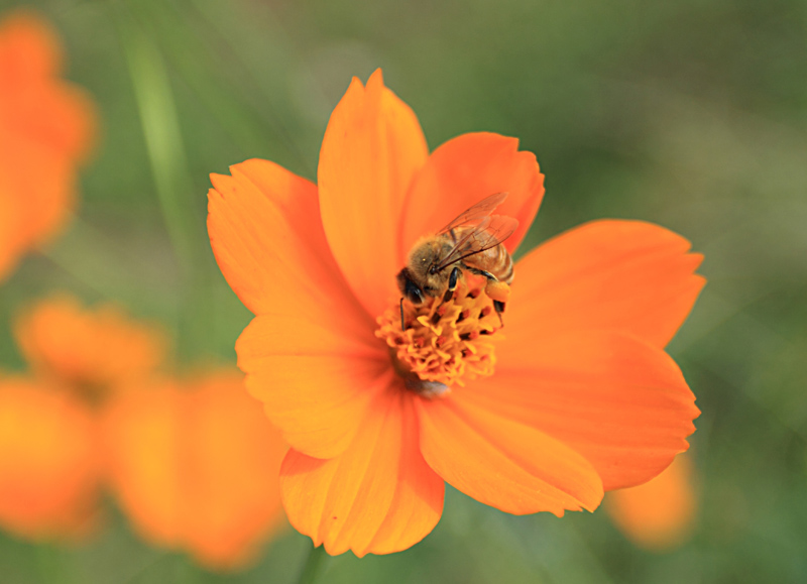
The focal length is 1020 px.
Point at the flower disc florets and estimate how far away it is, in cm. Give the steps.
Pixel: (442, 340)
Edges: (392, 360), (498, 317)
Size in pixels = sqrt((498 - 392)^2 + (360 - 317)^2) = 114 px
True size ≈ 1.1 cm
Depth = focal length * true size / size in pixels = 1020 * 1.1 / 114 = 9.8 cm
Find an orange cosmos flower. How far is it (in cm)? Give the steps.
Pixel: (494, 381)
Edges: (208, 224), (684, 446)
Size in pixels = sqrt((684 - 208)^2 + (446 - 224)^2) = 525 px
True size ≈ 4.9 cm
Depth = focal length * true size / size in pixels = 1020 * 4.9 / 525 = 9.5 cm
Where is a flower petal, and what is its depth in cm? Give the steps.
Pixel: (368, 185)
Edges: (370, 314), (372, 74)
Size in pixels = sqrt((372 - 370)^2 + (314 - 74)^2) = 240 px
True size ≈ 2.3 cm
Depth = focal length * true size / size in pixels = 1020 * 2.3 / 240 = 9.8 cm
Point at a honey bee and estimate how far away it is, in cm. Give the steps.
Pixel: (462, 255)
Edges: (400, 299), (517, 221)
Size in pixels = sqrt((517 - 400)^2 + (299 - 221)^2) = 141 px
True size ≈ 1.4 cm
Depth = focal length * true size / size in pixels = 1020 * 1.4 / 141 = 10.1 cm
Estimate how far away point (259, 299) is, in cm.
8.4
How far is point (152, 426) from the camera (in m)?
0.126
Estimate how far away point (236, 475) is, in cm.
13.2
